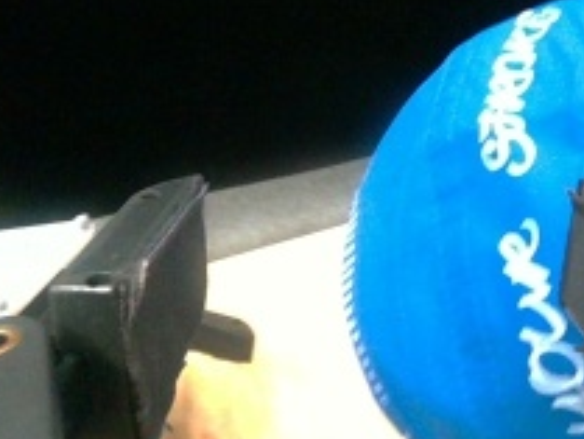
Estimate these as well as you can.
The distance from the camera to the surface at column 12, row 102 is 40.9 inches.
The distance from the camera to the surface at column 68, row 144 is 43.8 inches.
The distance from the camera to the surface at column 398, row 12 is 43.0 inches.
